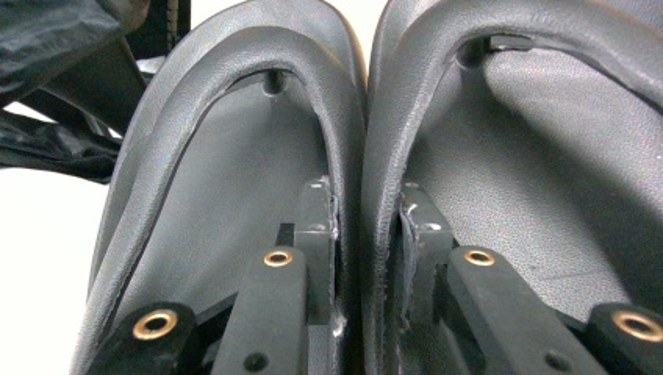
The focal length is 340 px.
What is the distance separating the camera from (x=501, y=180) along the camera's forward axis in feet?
0.547

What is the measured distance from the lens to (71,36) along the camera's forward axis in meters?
0.282

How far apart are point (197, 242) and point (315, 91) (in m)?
0.100

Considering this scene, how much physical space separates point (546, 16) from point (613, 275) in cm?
10.7

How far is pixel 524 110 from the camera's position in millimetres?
173

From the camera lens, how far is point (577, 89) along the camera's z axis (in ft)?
0.542

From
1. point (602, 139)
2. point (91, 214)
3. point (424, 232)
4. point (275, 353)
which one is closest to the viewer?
point (275, 353)

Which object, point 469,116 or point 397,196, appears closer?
point 397,196

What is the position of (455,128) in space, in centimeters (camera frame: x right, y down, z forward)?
(6.3, -2.9, 17.0)

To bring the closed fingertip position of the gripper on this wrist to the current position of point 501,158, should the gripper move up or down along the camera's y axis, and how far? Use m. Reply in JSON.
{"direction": "up", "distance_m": 0.021}

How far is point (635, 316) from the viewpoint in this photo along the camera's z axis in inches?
2.44

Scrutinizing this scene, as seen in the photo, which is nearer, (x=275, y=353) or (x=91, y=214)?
(x=275, y=353)

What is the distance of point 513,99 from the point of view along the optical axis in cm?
17.4

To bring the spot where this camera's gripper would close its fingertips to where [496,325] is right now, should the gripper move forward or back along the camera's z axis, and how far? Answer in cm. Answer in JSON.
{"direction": "back", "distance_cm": 5.4}

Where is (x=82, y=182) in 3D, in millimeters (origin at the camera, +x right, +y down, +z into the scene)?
(-245, -5, 333)

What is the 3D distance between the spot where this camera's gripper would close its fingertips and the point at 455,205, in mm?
71

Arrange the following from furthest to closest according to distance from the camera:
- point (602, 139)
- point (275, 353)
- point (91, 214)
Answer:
point (91, 214) → point (602, 139) → point (275, 353)

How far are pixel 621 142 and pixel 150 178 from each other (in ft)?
0.715

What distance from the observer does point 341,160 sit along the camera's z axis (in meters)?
0.115

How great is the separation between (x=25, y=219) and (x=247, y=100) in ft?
1.006

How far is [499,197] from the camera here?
0.164 m

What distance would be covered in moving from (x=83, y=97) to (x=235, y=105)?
24.4 centimetres

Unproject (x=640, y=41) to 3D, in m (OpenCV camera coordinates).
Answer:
(0.102, -0.048, 0.111)

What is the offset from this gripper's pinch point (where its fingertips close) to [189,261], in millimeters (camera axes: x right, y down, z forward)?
(-79, 30, 55)

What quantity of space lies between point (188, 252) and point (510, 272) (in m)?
0.147

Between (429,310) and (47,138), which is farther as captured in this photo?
(47,138)

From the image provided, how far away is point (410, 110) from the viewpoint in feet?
0.334
